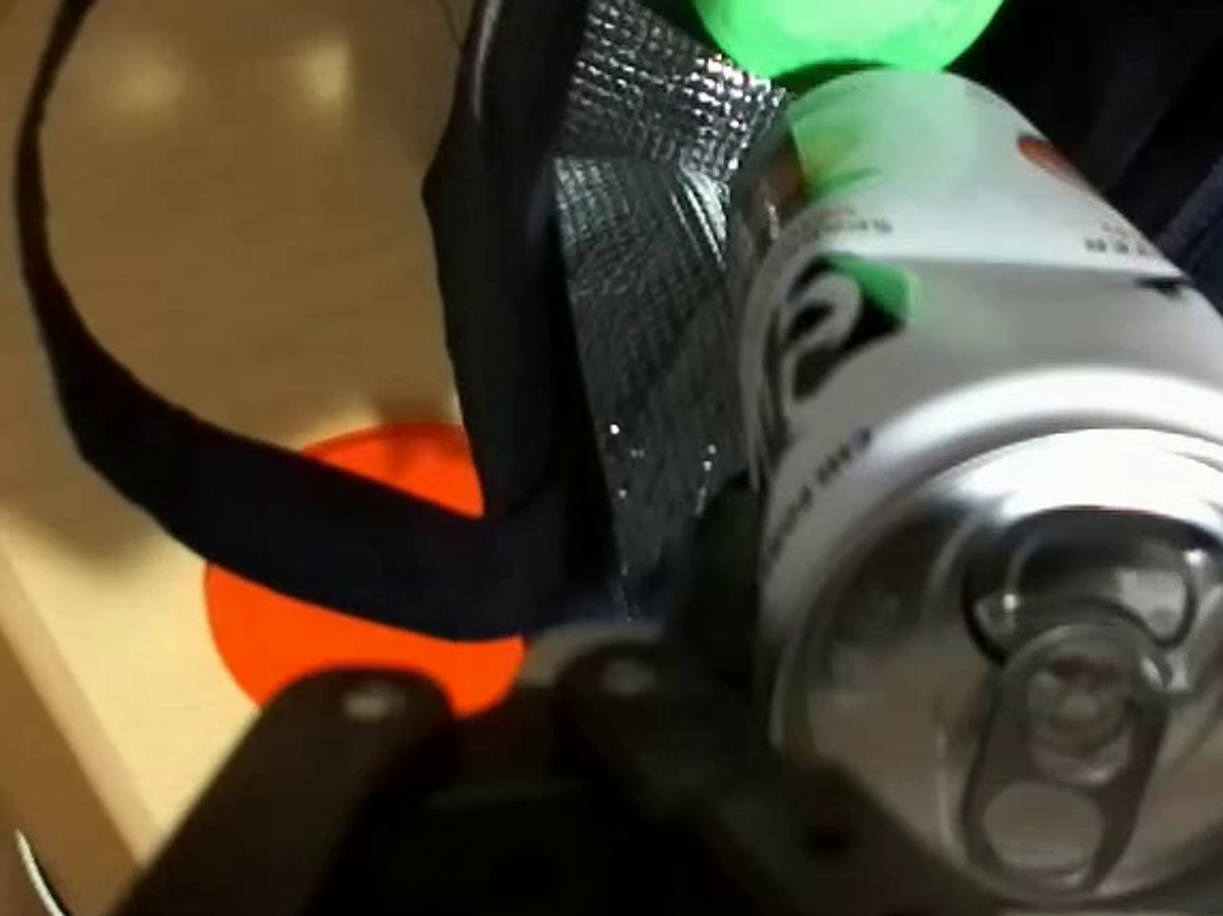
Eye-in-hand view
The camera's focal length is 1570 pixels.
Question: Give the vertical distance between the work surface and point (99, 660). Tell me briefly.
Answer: Measured up from the work surface, point (99, 660) is at 0.0 cm.

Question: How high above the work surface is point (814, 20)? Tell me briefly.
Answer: Point (814, 20) is 19.7 cm above the work surface.

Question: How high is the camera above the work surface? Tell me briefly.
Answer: The camera is 45.7 cm above the work surface.

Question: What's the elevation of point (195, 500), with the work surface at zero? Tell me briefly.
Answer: Point (195, 500) is 23.4 cm above the work surface.

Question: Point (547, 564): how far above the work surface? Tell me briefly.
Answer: Relative to the work surface, the height of point (547, 564) is 24.4 cm.

